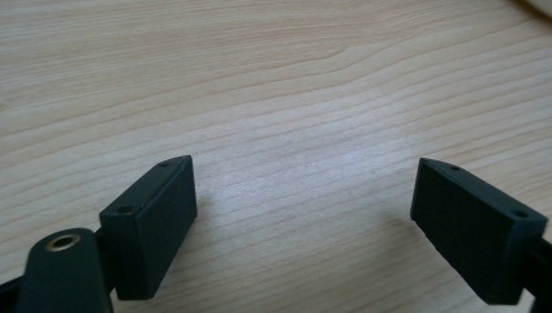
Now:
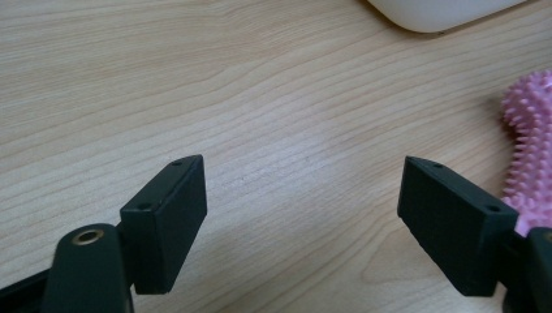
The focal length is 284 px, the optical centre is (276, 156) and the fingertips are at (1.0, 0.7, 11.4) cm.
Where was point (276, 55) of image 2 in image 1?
[402, 39]
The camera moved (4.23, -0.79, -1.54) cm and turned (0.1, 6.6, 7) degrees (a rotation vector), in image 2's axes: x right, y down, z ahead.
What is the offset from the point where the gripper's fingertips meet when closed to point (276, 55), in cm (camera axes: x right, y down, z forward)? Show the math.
Match in image 1: (402, 39)
Lens distortion: small
Without the rotation = (402, 39) rotated by (-0.1, -6.6, -7) degrees = (350, 32)
Shift in x = 350 − 276 = 74 px
Pixels from centre = 350 − 276 = 74 px
Depth = (focal length × move right − pixels from centre × move ahead) ÷ shift = (284 × 4.23 − 74 × (-1.54)) ÷ 74 = (1201.32 − (-113.96)) ÷ 74 = 1315.28 ÷ 74 = 17.8 cm
Right of the camera = (x − centre x) × depth ÷ focal length = (276 − 276) × 17.8 ÷ 284 = 0.0 cm
Down from the camera = (y − centre y) × depth ÷ focal length = (55 − 156) × 17.8 ÷ 284 = -6.3 cm
Offset = (right, down, depth) − fingertips = (0.0, -6.3, 17.8) − (1.0, 0.7, 11.4) = (-1.0, -7.0, 6.4) cm
Between the fingers? no
